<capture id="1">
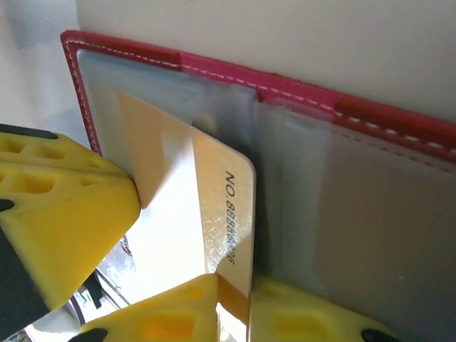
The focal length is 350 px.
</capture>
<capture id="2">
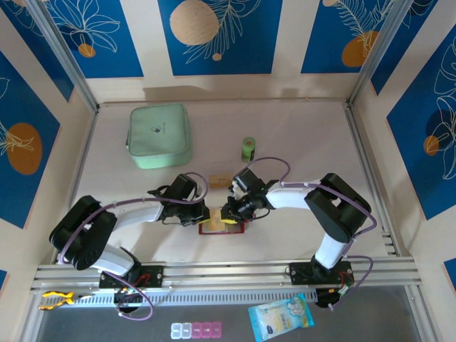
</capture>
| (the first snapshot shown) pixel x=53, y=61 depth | 14.4 cm |
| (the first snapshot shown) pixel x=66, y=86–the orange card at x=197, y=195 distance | 9.4 cm |
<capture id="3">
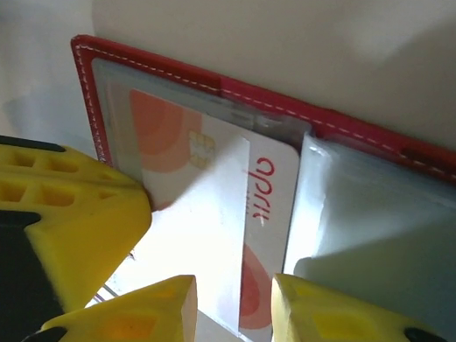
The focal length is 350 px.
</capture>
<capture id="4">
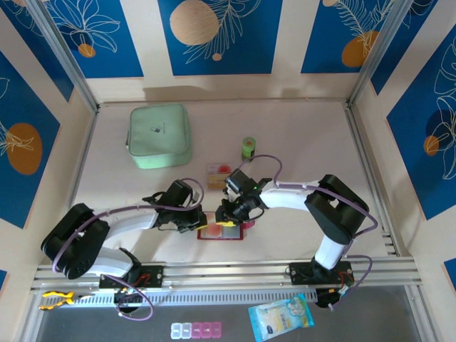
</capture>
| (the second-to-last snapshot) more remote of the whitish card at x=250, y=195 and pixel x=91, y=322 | The whitish card at x=250, y=195 |
